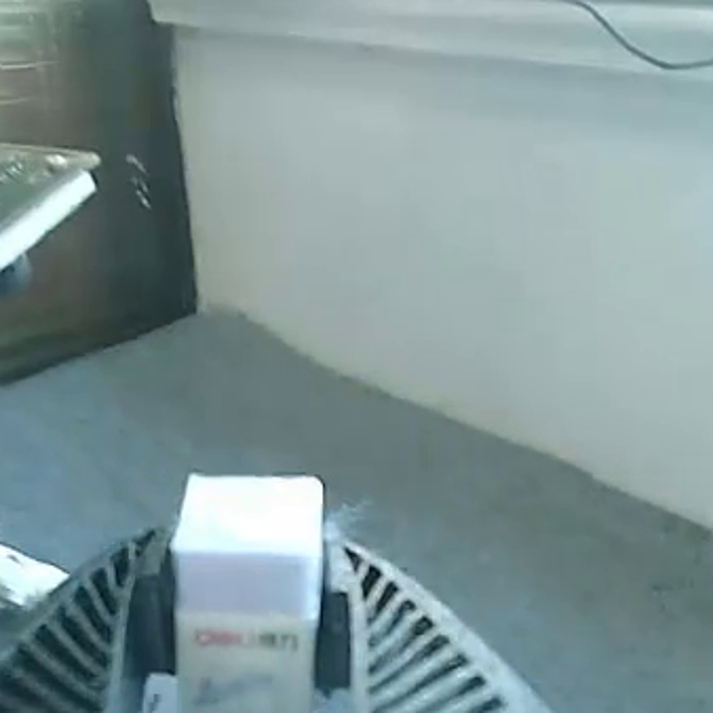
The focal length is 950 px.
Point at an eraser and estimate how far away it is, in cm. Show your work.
Location: (247, 595)
Edges: (176, 677), (313, 677)
Span in pixels = 313 − 176 = 137 px
Real span ≈ 1.8 cm
Depth = focal length × real span / span in pixels = 950 × 1.8 / 137 = 12.5 cm
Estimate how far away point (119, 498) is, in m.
0.573
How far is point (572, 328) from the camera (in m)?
0.564
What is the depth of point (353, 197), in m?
0.649
